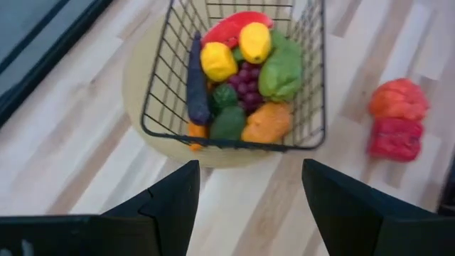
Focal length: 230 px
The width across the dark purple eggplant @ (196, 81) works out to 3 cm.
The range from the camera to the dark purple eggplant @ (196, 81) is 36 cm.
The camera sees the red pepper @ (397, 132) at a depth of 31 cm.
